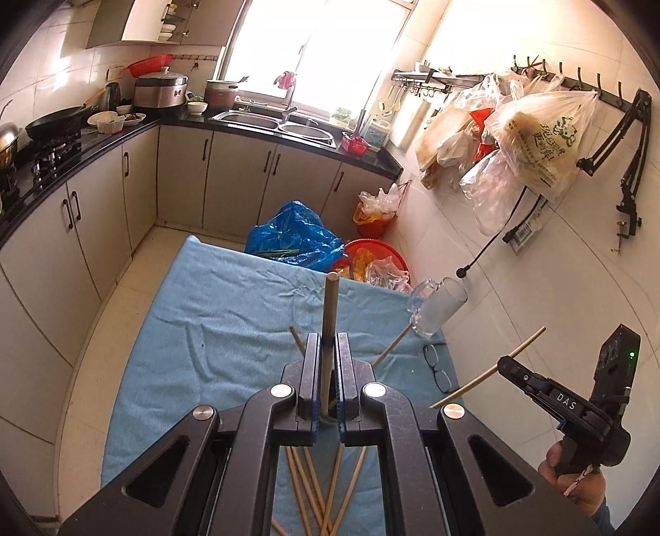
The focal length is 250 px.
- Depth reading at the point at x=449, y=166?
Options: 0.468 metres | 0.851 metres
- 0.851 metres
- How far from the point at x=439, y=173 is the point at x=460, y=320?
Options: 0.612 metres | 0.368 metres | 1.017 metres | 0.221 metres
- 0.612 metres
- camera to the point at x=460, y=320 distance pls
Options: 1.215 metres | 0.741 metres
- 0.741 metres
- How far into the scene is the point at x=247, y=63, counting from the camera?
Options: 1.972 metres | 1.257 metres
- 1.257 metres
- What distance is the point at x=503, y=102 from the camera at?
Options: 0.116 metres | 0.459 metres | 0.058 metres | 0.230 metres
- 0.459 metres
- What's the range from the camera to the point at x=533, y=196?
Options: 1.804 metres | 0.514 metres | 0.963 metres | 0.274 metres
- 0.514 metres
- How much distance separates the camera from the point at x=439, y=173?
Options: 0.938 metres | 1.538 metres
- 0.938 metres
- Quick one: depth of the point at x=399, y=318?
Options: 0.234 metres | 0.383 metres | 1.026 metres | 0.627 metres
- 0.627 metres
